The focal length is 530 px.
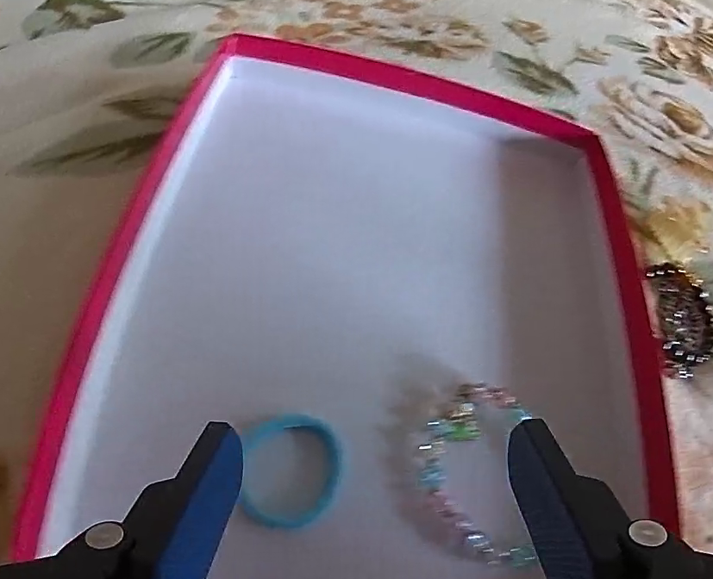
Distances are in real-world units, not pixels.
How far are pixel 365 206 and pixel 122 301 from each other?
118 millimetres

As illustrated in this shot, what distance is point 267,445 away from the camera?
7.09 inches

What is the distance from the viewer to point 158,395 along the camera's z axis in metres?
0.18

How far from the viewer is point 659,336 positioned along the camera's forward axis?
24.9 cm

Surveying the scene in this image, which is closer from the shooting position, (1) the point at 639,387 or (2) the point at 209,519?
(2) the point at 209,519

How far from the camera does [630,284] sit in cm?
23.0

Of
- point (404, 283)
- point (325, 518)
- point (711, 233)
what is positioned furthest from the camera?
point (711, 233)

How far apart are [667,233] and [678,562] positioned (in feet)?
0.89

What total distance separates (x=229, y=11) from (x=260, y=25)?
27mm

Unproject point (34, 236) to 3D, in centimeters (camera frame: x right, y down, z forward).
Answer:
(-14.3, -2.4, 20.6)

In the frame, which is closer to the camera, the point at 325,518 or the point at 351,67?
the point at 325,518

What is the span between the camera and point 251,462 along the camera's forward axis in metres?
0.18

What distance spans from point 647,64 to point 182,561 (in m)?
0.51

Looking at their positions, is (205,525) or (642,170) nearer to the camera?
(205,525)

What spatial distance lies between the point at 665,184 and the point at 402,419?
0.26 meters

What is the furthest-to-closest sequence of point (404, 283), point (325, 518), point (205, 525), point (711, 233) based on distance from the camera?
point (711, 233) > point (404, 283) > point (325, 518) > point (205, 525)

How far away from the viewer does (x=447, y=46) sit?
1.169 ft

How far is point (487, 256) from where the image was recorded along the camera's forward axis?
246 mm

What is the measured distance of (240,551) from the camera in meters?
0.16

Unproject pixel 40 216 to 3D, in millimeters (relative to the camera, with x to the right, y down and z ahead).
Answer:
(-144, -33, 212)

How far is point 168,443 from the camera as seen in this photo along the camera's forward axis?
0.17 metres

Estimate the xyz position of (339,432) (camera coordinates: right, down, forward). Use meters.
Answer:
(-0.006, 0.051, 0.188)

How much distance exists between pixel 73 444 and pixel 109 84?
8.56 inches
